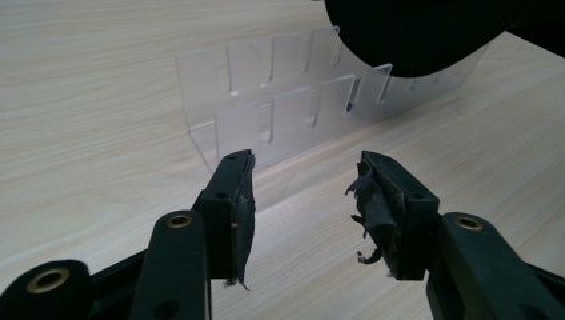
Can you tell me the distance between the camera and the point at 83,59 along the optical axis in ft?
0.963

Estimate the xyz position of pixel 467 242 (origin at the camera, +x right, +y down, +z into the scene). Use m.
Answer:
(0.040, 0.018, 0.062)

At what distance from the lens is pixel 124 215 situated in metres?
0.189

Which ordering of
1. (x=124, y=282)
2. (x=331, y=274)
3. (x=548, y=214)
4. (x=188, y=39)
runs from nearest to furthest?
(x=124, y=282) < (x=331, y=274) < (x=548, y=214) < (x=188, y=39)

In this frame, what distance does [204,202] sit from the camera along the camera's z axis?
7.5 centimetres

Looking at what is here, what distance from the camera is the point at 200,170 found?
0.722ft

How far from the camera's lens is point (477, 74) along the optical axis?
14.73 inches

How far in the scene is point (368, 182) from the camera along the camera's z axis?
10.0cm

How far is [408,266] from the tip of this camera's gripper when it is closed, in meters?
0.048

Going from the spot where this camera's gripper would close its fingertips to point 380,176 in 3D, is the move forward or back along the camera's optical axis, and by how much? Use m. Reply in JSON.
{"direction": "back", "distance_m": 0.021}

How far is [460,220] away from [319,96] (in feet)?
0.470

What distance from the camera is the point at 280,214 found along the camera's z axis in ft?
0.668

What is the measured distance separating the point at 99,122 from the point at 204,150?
94 mm

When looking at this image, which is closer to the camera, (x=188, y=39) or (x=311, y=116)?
(x=311, y=116)

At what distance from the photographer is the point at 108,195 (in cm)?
19.7

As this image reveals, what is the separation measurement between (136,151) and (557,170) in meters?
0.374

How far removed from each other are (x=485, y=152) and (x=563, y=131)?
0.391ft

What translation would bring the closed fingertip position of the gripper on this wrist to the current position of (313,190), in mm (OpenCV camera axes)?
(14, 15, 107)

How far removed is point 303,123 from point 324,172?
4.6 cm

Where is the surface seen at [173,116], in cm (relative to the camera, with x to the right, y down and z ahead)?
(-9.6, -3.8, 25.5)

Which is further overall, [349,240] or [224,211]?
[349,240]

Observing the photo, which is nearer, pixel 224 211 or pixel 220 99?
pixel 224 211

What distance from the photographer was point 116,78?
0.918 feet

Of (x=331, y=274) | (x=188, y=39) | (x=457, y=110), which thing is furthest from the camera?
(x=188, y=39)

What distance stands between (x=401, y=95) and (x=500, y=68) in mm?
237

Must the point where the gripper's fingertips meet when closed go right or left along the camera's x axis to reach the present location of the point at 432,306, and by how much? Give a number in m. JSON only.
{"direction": "right", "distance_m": 0.028}

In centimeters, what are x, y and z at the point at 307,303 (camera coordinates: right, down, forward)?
(1.4, 8.3, 16.7)
